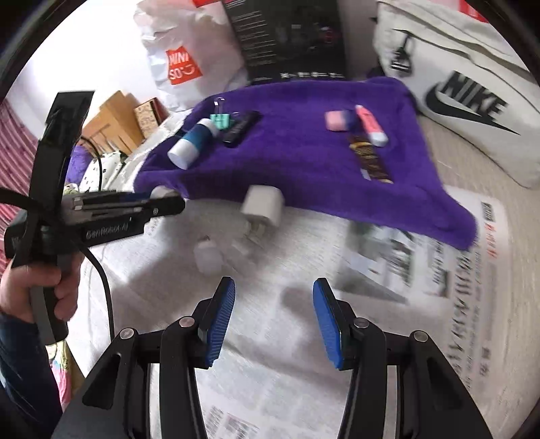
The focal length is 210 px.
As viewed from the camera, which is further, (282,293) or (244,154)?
(244,154)

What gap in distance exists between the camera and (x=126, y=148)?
84.3 centimetres

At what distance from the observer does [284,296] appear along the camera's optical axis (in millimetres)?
149

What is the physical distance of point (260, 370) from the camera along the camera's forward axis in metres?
0.12

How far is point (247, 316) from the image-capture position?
0.15 meters

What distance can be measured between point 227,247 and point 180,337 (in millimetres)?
122

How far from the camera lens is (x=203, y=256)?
6.38 inches

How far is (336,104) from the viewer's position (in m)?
0.25

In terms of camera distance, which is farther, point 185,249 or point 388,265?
point 185,249

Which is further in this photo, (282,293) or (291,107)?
(291,107)

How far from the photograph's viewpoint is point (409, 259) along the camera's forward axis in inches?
5.36

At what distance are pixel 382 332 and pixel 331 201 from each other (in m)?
0.11

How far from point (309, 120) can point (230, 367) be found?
28.4 cm

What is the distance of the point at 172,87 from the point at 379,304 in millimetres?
519

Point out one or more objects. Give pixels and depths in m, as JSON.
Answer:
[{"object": "charger plug", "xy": [263, 206], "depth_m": 0.166}, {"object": "newspaper", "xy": [422, 270], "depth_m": 0.128}]

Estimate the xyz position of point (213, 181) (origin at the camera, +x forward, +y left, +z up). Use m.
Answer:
(0.192, 0.060, 0.047)

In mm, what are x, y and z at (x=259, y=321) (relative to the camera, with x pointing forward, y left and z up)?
(142, 11, -68)

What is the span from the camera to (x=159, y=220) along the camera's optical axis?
0.23 metres
